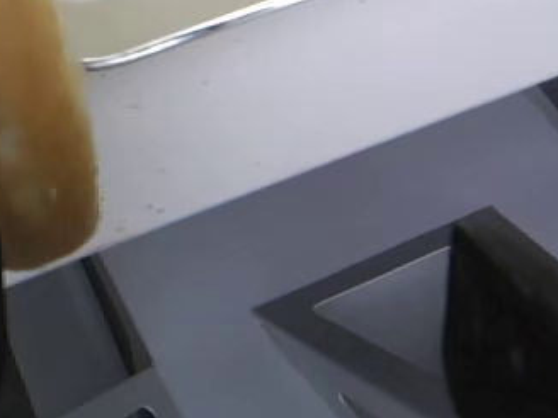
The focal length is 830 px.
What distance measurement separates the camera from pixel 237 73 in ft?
0.747

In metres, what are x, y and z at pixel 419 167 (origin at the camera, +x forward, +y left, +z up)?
(0.542, -0.090, 0.027)

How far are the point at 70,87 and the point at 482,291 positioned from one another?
0.066m

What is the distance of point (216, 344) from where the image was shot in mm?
482

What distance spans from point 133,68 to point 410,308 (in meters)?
0.299

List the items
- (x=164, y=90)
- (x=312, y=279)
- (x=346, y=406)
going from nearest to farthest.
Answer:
(x=164, y=90), (x=346, y=406), (x=312, y=279)

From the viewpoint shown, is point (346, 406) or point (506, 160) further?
point (506, 160)

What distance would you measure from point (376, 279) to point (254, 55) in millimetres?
280

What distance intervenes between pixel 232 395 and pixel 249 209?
12.8cm

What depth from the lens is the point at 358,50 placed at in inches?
9.28

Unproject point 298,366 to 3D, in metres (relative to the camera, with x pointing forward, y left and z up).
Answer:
(0.457, -0.010, -0.082)

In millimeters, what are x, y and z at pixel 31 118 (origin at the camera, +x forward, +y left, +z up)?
(122, 37, 13)

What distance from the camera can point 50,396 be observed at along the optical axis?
651 millimetres

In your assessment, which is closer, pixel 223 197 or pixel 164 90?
pixel 164 90

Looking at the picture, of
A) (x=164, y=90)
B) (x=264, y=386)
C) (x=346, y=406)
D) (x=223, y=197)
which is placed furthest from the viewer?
(x=264, y=386)

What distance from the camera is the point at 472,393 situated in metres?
0.117

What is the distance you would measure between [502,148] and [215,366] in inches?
8.94

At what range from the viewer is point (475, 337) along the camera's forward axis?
0.114 m

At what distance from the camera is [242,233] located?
0.531 metres

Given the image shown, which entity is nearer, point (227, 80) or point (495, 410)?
point (495, 410)

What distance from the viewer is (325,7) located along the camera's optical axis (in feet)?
0.745

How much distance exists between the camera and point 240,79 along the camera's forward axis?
22.8 cm

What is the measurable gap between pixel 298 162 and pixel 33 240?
0.118 m
